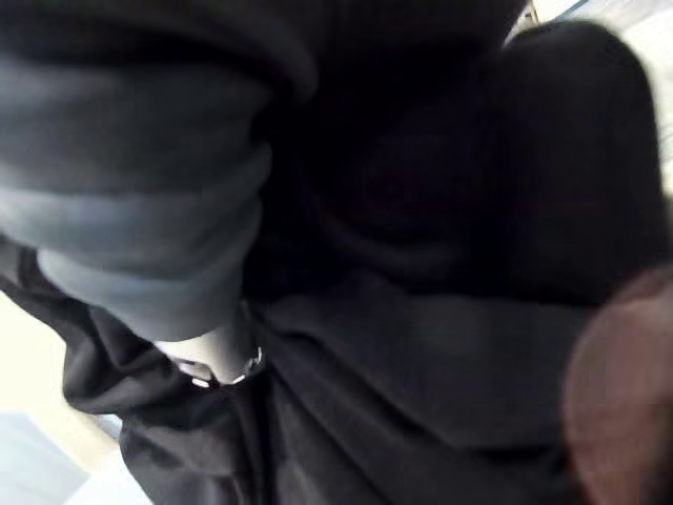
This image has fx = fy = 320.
depth gap the point at (141, 356) vs the black clothes seen at (441, 347) ... 2 in
range to the point at (138, 246) ... 2 in
lens-to-point at (380, 426) distance ... 3 in
the point at (191, 351) camera range ... 3 in
the point at (380, 426) to the point at (531, 126) straight line ... 3 in
